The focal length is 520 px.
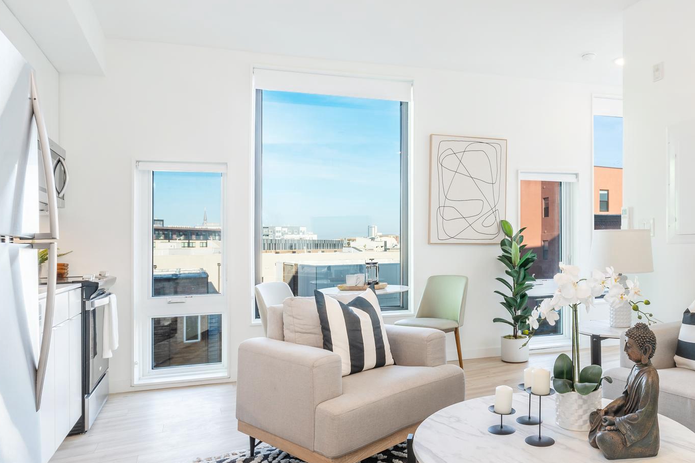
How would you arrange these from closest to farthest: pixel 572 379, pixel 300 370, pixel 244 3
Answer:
pixel 572 379 → pixel 300 370 → pixel 244 3

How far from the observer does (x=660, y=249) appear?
3358 millimetres

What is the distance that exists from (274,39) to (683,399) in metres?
3.90

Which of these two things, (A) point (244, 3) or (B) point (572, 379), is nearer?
(B) point (572, 379)

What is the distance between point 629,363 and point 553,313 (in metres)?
1.42

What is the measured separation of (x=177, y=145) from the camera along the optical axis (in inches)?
182

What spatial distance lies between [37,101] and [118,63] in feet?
10.00

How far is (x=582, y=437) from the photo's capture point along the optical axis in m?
1.75

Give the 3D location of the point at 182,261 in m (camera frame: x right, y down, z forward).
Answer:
(-1.41, 0.26, 4.74)

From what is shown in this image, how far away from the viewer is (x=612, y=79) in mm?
5271

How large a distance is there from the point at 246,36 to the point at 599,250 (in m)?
3.24

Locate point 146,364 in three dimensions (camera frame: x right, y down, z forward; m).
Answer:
(-1.69, 1.14, 4.70)

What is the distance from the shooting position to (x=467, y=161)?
203 inches

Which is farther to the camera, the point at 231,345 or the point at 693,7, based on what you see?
the point at 231,345

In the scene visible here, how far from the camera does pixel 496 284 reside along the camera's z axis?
207 inches

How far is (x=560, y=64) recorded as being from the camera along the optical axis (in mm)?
4850

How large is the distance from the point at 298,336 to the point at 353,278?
1510 millimetres

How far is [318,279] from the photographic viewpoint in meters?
5.05

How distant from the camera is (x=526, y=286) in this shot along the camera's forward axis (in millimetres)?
4963

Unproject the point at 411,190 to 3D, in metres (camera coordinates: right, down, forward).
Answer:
(0.64, -0.41, 5.11)

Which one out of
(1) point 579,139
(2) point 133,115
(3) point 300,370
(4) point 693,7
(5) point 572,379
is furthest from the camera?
(1) point 579,139

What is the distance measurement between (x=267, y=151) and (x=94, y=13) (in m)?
1.67
